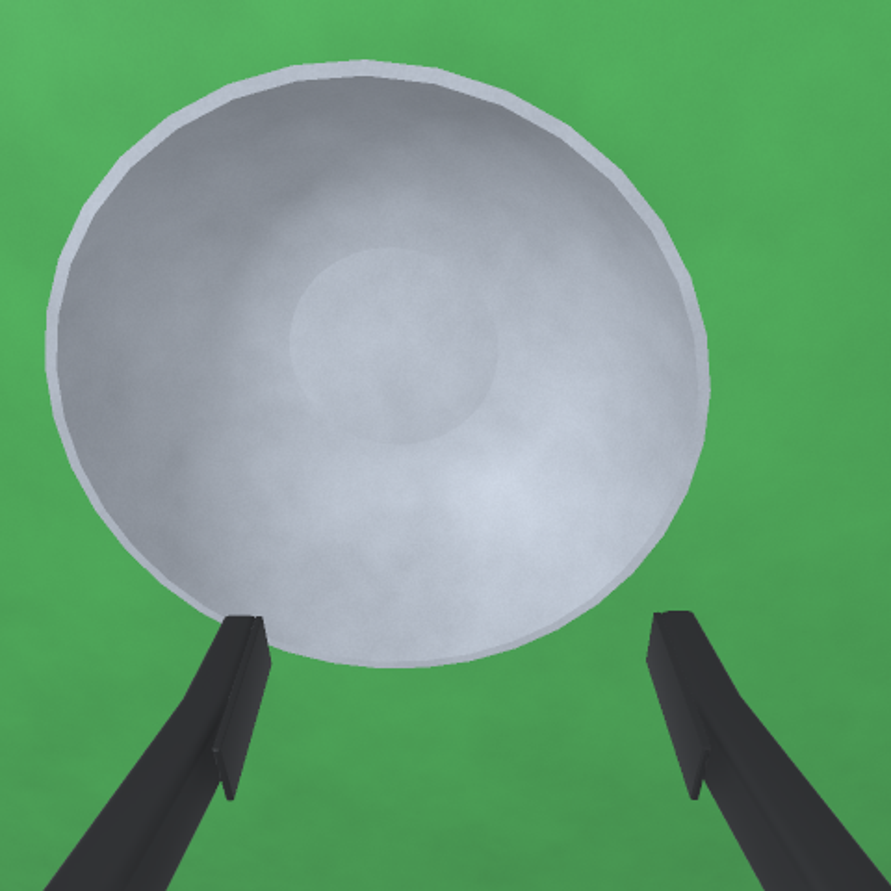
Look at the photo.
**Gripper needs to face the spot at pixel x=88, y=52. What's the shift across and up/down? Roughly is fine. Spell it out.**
left eleven centimetres, up ten centimetres

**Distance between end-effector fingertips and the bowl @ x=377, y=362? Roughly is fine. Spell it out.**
thirteen centimetres

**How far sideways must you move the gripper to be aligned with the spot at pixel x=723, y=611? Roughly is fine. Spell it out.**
right eleven centimetres

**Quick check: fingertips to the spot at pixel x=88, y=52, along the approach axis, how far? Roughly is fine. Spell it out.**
thirteen centimetres

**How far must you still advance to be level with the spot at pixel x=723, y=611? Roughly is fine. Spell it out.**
twelve centimetres

